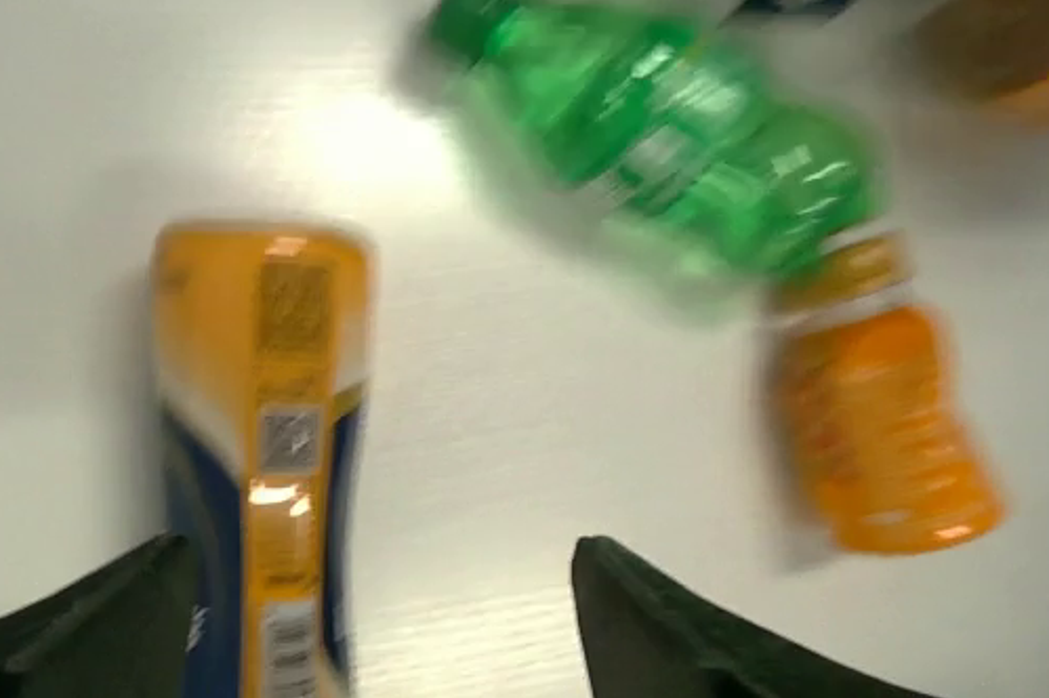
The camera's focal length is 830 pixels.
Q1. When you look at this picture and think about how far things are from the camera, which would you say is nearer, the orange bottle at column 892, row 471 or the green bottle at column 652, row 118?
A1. the green bottle

